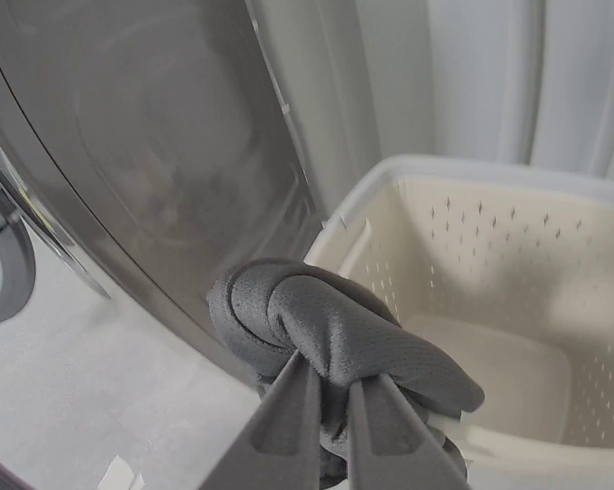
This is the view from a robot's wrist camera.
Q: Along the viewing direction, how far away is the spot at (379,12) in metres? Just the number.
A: 0.356
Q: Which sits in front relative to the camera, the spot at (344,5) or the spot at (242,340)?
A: spot at (242,340)
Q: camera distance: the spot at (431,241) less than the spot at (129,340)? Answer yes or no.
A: Yes
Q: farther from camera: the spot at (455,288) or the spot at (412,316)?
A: spot at (412,316)
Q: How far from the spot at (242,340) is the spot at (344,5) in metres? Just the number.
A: 0.516
